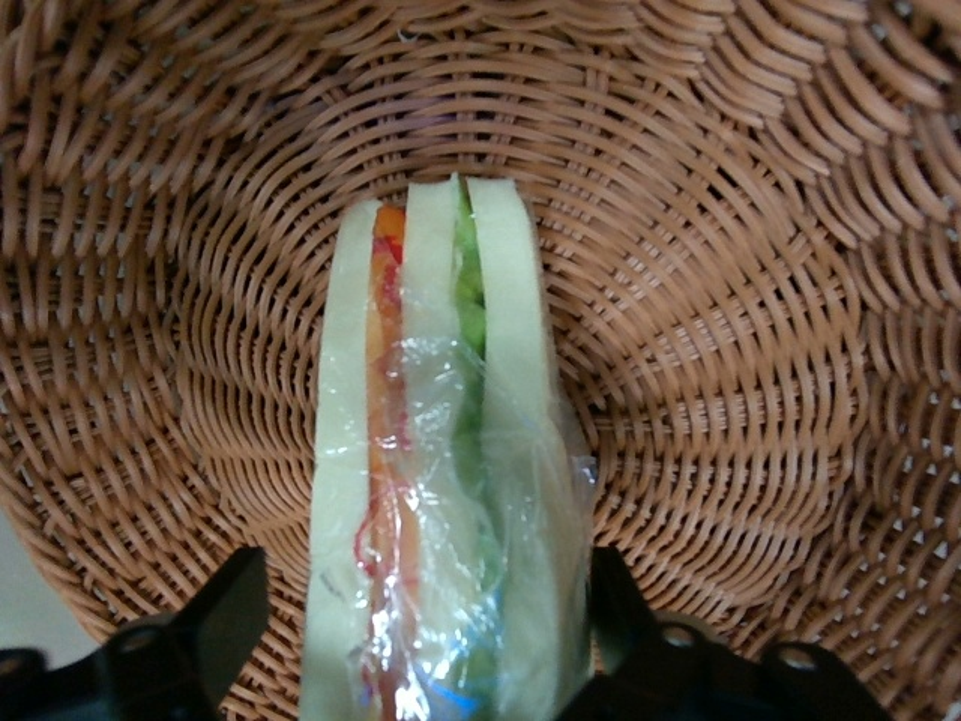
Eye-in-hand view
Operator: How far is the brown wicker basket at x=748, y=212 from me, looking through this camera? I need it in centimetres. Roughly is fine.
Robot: 14
